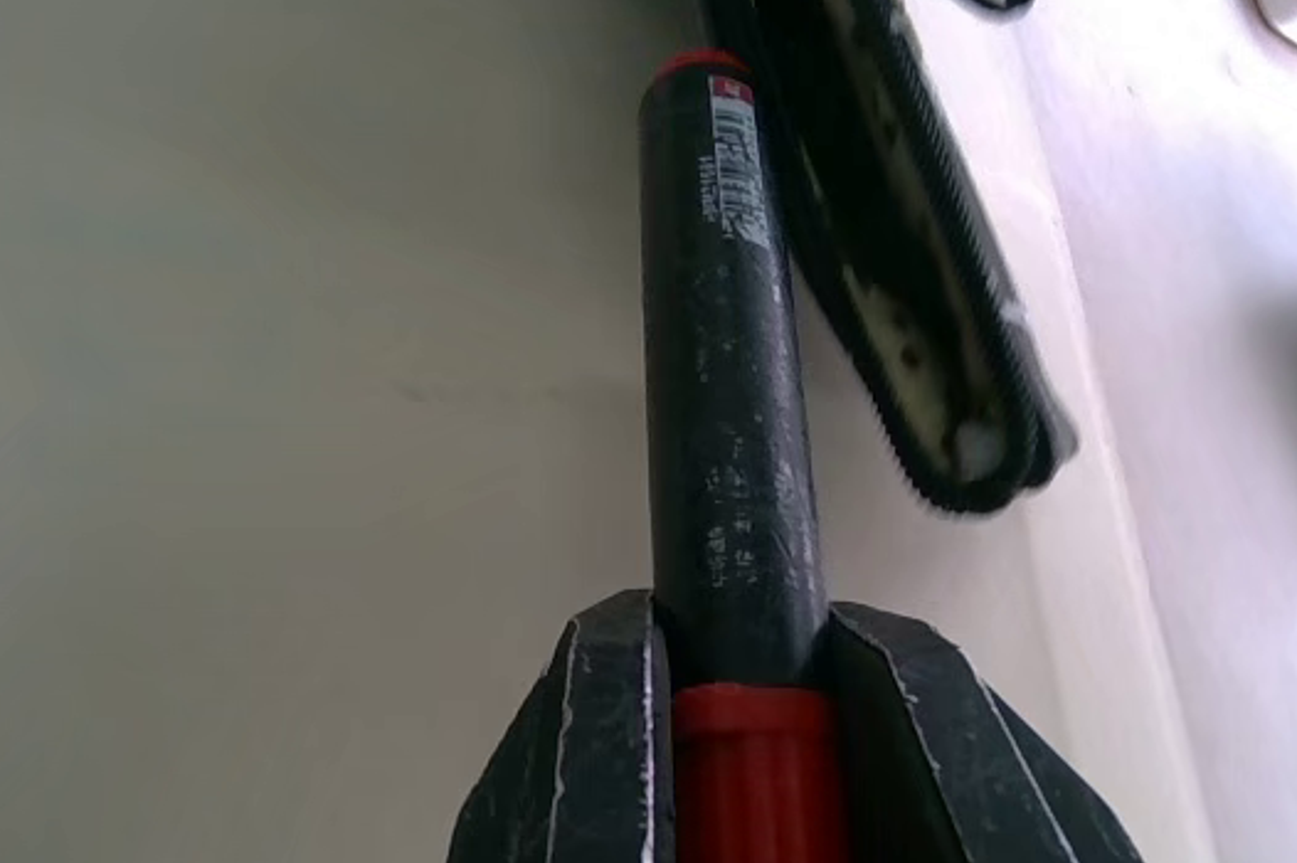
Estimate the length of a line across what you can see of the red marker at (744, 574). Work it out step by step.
Actual size ≈ 1.5 cm
Edge pixels: (657, 579), (817, 570)
Size in the image = sqrt((817 - 657)^2 + (579 - 570)^2) = 160 px
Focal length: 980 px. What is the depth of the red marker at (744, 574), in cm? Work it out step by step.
Distance = focal length * actual size / size in the image = 980 * 1.5 / 160 = 9.2 cm
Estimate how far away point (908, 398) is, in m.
0.163
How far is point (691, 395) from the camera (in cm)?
10.4
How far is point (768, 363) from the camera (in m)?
0.107
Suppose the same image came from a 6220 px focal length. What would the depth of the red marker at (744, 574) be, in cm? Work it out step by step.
Distance = focal length * actual size / size in the image = 6220 * 1.5 / 160 = 58.3 cm
